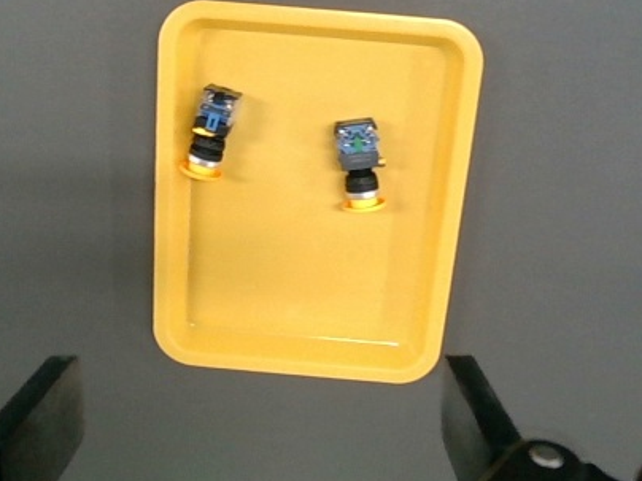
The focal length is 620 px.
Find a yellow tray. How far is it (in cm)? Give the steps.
Position in the image: (277, 281)
Opposite edges: (294, 374), (324, 10)
Size in the image = √((324 - 294)² + (374 - 10)²) = 365 px
Physical size ≈ 33.3 cm
Distance = focal length · physical size / size in the image = 620 · 33.3 / 365 = 56.6 cm
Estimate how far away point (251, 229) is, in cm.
56.9
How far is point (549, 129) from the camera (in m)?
0.54
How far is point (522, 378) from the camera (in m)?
0.59
